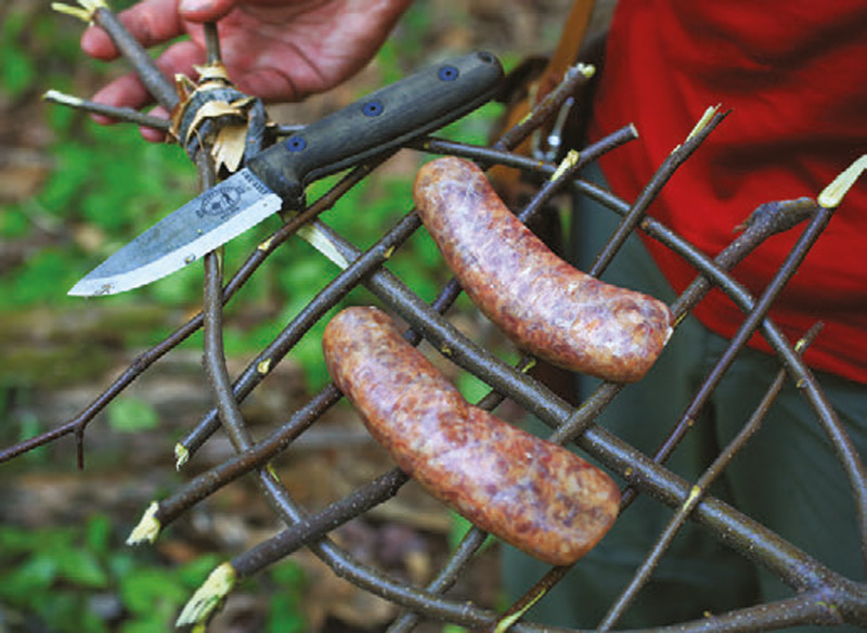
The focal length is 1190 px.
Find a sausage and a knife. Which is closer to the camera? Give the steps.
Sausage: at (467, 446), depth ≈ 48.0 cm
Knife: at (299, 169), depth ≈ 56.3 cm
Compare the depths: 48.0 < 56.3
Closer: sausage
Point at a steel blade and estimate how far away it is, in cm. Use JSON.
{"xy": [183, 236], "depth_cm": 55.3}
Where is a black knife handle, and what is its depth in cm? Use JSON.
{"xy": [379, 121], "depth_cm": 57.4}
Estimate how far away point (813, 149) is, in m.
0.56
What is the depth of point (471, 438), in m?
0.48
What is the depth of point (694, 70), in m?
0.59
